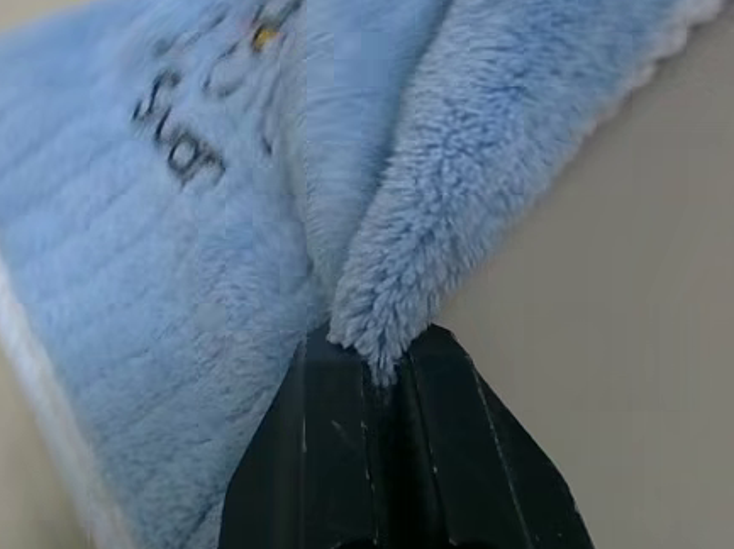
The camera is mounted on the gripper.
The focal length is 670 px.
Which one is closer up, the spot at pixel (127,22) or the spot at pixel (117,526)?
The spot at pixel (117,526).
Quick one: depth of the spot at pixel (221,397) in inches? Roughly is fine.
4 inches.
Give me the range from the camera to the spot at pixel (126,400). Measure in inches. Roughly is fine.
4 inches.
How far back from the lens is the spot at pixel (685,26) in inches? Roughly is fine.
4 inches.
